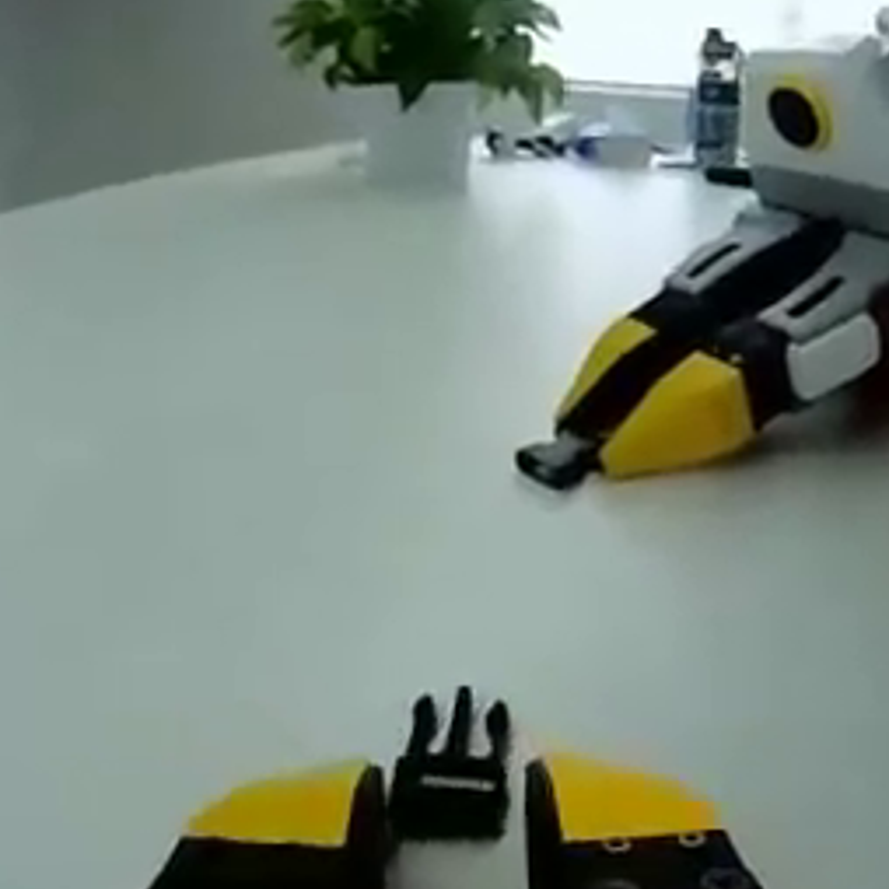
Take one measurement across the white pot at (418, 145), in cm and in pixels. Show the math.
Physical size ≈ 12.9 cm
Edge pixels: (365, 134), (470, 134)
Size in pixels = 470 − 365 = 105 px
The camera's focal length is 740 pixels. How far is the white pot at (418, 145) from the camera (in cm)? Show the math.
Distance from the camera = focal length × physical size / size in pixels = 740 × 12.9 / 105 = 90.9 cm
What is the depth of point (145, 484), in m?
0.235
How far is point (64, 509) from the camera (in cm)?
22.1
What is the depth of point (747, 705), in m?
0.143
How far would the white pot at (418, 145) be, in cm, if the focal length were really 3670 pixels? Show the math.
Distance from the camera = focal length × physical size / size in pixels = 3670 × 12.9 / 105 = 450.9 cm
